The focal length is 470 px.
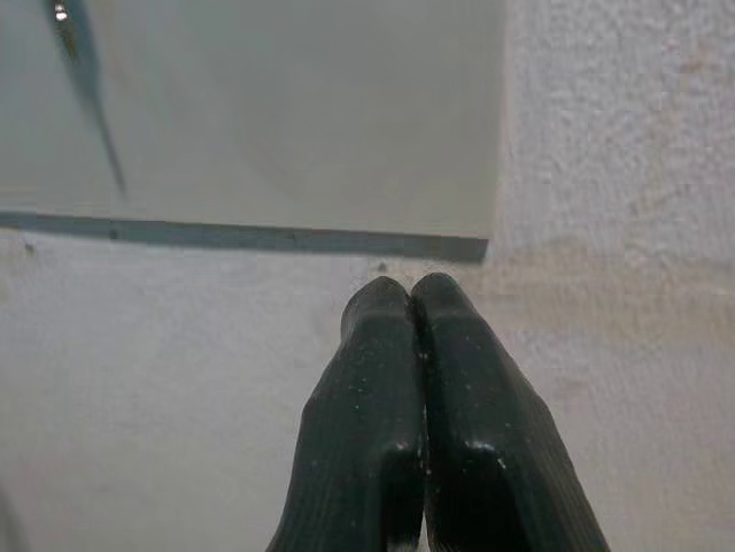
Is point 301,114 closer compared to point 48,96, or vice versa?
point 301,114

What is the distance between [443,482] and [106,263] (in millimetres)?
202

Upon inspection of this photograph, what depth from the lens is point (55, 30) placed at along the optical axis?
0.157 metres

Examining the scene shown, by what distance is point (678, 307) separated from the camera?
14.8 centimetres

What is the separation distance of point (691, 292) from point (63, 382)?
31.7 centimetres

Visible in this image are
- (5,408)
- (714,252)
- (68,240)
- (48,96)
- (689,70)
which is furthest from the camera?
(5,408)

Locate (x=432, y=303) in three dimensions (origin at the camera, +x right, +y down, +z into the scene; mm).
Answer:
(12, 6, 83)

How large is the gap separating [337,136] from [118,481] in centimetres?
30.3

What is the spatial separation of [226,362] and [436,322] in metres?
0.171

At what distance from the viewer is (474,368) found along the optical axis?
66mm

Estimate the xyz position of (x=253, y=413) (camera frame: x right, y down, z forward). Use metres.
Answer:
(-0.058, 0.074, 0.239)

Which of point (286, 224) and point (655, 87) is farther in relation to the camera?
point (286, 224)

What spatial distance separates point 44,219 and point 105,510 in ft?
0.835

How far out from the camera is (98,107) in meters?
0.168

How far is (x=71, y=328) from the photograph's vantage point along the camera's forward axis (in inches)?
9.64

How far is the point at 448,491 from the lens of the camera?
0.061 m

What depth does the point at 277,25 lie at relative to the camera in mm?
135

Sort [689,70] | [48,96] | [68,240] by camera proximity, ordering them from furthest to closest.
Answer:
[68,240]
[48,96]
[689,70]

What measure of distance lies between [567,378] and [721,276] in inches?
2.41

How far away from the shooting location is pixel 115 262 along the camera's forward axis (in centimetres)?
21.0

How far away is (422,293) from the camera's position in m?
0.090

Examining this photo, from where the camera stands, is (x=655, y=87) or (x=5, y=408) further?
(x=5, y=408)

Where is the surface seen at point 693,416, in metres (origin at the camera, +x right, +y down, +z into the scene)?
(0.119, 0.054, 0.167)
